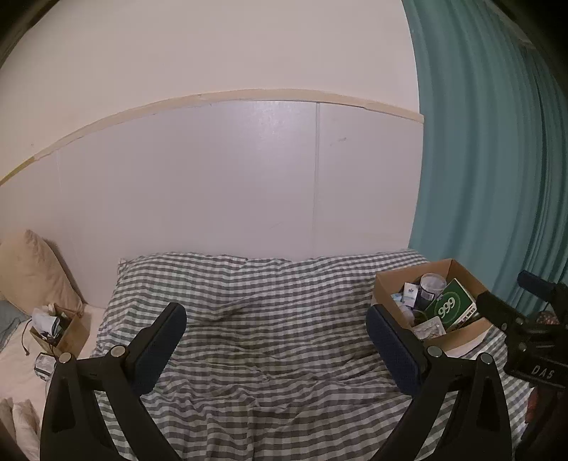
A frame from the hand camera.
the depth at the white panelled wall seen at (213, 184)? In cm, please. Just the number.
48.6

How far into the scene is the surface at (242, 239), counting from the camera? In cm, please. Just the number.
54.5

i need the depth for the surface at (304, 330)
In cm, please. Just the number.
40.0

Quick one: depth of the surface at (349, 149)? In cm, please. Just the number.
47.9

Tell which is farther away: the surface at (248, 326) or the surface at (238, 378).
surface at (248, 326)

